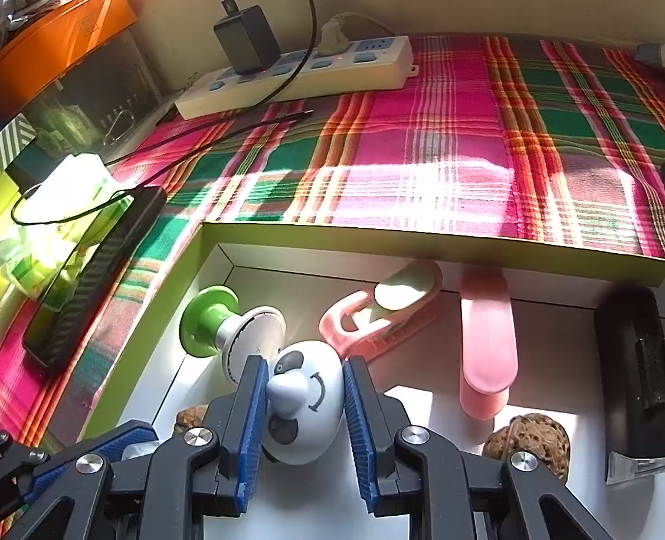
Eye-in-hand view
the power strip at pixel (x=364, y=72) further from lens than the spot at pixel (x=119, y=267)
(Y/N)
Y.
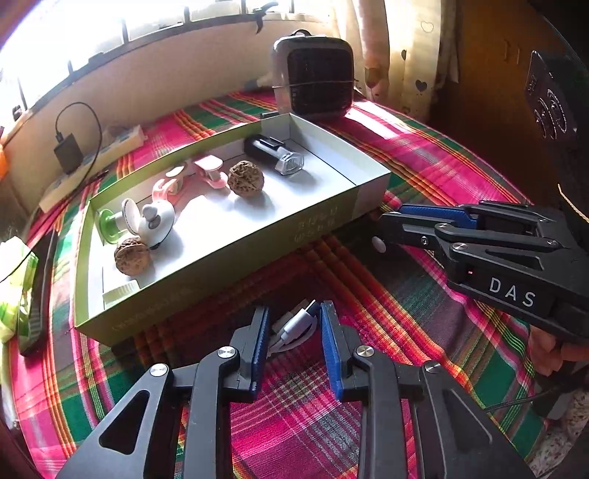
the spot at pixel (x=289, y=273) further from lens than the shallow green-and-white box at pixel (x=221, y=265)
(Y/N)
Y.
